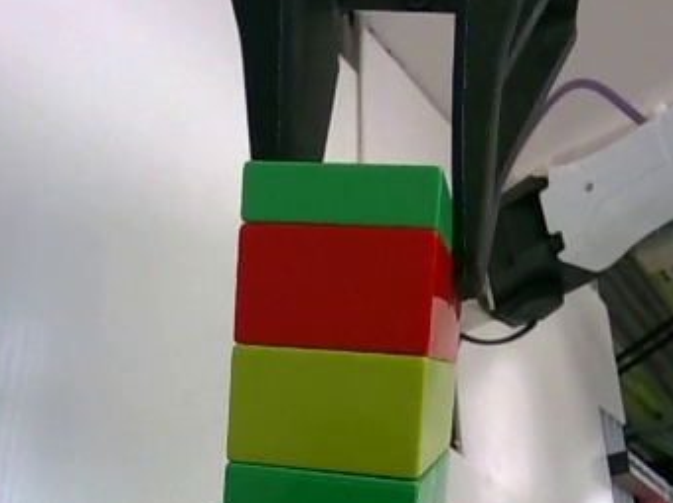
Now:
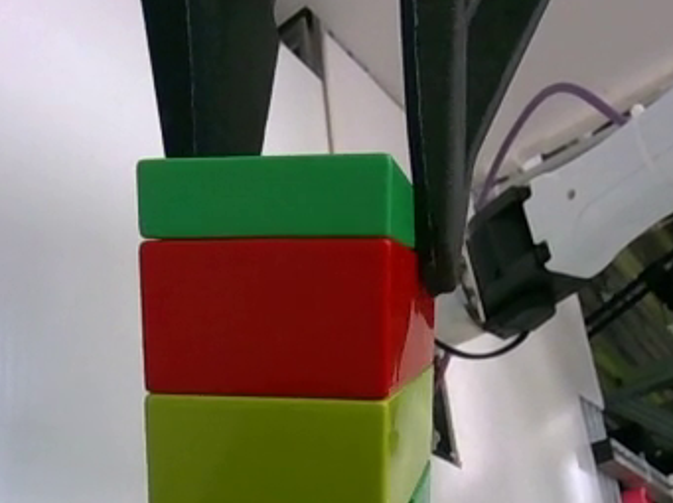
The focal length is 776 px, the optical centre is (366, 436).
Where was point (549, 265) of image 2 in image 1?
[562, 255]
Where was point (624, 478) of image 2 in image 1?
[640, 494]
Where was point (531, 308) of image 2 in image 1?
[540, 298]
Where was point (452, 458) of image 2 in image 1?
[456, 446]
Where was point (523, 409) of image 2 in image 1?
[538, 411]
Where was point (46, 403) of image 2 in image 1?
[45, 332]
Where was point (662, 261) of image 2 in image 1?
out of view
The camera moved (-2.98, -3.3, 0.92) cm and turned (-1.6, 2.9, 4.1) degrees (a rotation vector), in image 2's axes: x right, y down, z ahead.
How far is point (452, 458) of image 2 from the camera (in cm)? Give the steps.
Same point in image 1: (456, 446)
Lens distortion: small
Corrected for the turn = (456, 446) rotated by (1.6, -2.9, -4.1) degrees = (416, 419)
Parallax in y = 419 - 458 = -39 px
Pixels from centre = 419 - 436 = -17 px
Depth = (focal length · move down - pixels from centre · move ahead) / parallax = (776 · (-3.3) - (-17) · 0.92) / (-39) = (-2560.8 - (-15.64)) / (-39) = -2545.16 / (-39) = 65.3 cm
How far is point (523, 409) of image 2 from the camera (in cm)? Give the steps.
Same point in image 1: (538, 411)
Lens distortion: small
Corrected for the turn = (538, 411) rotated by (1.6, -2.9, -4.1) degrees = (495, 379)
Parallax in y = 379 - 409 = -30 px
Pixels from centre = 379 - 436 = -57 px
Depth = (focal length · move down - pixels from centre · move ahead) / parallax = (776 · (-3.3) - (-57) · 0.92) / (-30) = (-2560.8 - (-52.44)) / (-30) = -2508.36 / (-30) = 83.6 cm
